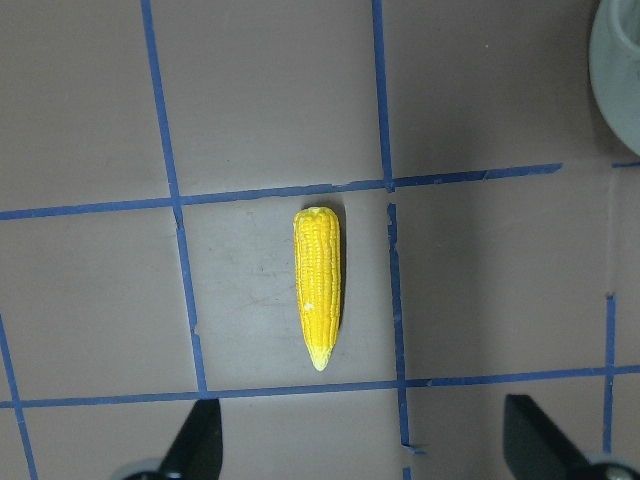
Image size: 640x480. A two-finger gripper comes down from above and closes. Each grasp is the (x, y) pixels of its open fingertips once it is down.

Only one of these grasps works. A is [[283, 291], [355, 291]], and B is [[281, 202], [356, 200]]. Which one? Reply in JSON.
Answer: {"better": "A", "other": "slips"}

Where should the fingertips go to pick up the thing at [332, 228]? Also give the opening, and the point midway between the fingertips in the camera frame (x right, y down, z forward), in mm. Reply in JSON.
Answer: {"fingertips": [[289, 288], [349, 287]], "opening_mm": 68, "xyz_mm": [-4, 51, 519]}

